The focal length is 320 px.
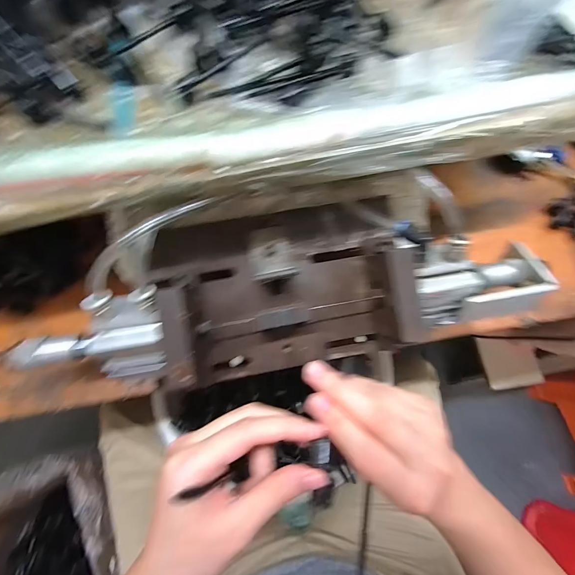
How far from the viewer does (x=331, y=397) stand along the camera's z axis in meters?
0.196

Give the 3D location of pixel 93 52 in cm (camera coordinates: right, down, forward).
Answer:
(-14.6, -17.7, 24.2)

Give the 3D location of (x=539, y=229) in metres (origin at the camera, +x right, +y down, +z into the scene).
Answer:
(0.294, -0.068, 0.362)

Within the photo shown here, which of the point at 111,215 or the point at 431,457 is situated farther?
the point at 111,215

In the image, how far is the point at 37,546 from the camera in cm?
66.8

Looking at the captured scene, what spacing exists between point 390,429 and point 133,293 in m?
0.194

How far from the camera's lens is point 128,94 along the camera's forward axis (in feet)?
0.791

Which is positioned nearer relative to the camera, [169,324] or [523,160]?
[169,324]

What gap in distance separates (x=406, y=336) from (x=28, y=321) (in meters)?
0.370

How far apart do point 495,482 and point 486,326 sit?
2.984 feet

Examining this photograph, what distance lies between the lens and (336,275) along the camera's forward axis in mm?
305

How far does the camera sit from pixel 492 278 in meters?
0.272

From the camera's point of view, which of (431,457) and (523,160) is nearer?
(431,457)

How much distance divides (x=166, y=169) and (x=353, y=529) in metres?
0.441

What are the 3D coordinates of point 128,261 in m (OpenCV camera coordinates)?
(-0.111, -0.018, 0.225)

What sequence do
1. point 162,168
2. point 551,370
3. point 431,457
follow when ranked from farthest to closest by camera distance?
point 551,370, point 162,168, point 431,457

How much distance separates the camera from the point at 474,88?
0.213m

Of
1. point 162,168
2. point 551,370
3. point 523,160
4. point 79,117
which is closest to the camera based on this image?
point 162,168

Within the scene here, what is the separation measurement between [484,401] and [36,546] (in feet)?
3.782

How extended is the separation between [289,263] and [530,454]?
1090 millimetres

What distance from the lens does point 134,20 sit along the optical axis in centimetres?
25.3

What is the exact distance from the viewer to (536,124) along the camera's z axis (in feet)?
0.768

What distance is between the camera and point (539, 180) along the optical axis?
374mm
